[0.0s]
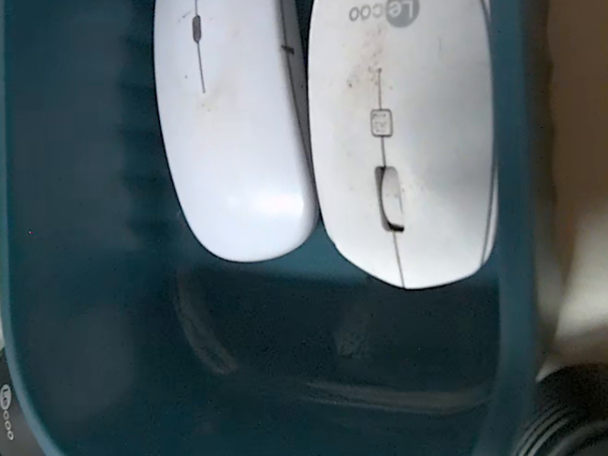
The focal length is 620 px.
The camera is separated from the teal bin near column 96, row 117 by 21.8 cm.
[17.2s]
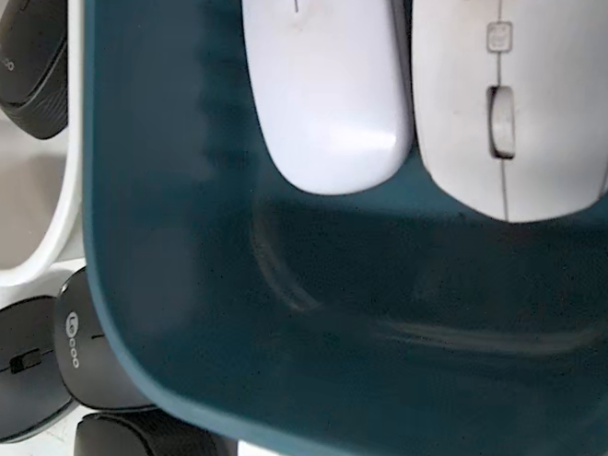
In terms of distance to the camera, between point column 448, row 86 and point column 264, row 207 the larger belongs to point column 264, row 207.
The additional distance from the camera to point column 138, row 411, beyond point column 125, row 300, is 6.6 cm.
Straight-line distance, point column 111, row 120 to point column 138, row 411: 11.5 cm.
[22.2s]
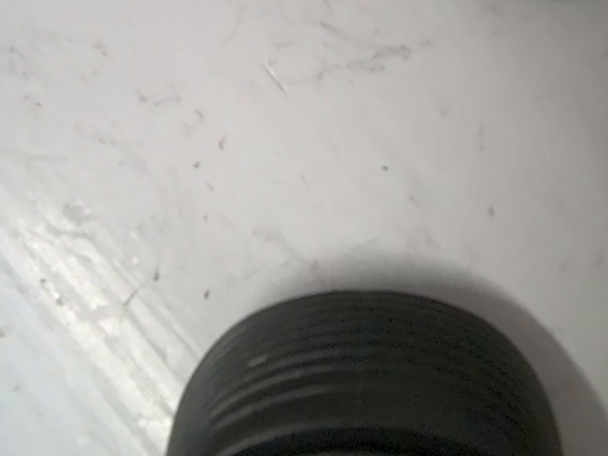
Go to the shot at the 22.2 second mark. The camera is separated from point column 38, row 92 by 10.8 cm.
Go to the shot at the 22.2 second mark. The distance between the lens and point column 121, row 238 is 10.7 cm.
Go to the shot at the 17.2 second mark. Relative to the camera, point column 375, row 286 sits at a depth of 19.7 cm.
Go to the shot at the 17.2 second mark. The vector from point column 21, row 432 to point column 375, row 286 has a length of 20.9 cm.
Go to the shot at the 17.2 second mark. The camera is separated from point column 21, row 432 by 31.6 cm.
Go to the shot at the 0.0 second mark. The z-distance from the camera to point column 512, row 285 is 10.2 cm.
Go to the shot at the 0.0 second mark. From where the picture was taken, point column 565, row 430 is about 13.7 cm away.
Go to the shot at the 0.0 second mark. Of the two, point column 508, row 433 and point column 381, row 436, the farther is point column 381, row 436.
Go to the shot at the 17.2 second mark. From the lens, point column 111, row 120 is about 19.2 cm away.
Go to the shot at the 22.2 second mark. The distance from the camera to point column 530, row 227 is 9.8 cm.
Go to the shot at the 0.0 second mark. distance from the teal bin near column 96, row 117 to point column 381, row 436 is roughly 13.6 cm
